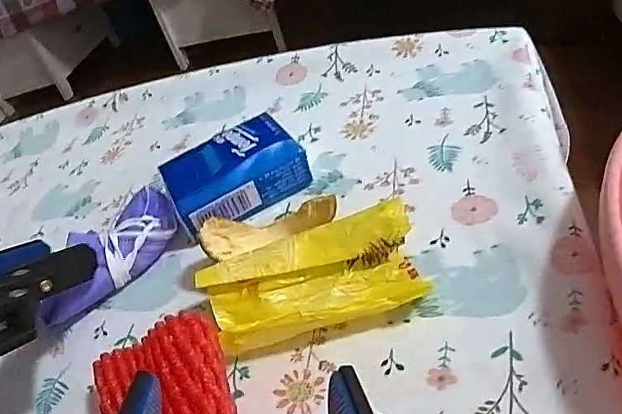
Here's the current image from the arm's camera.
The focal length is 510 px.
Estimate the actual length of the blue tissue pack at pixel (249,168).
71 mm, roughly.

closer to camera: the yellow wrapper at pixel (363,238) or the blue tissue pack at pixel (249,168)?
The yellow wrapper, by the look of it.

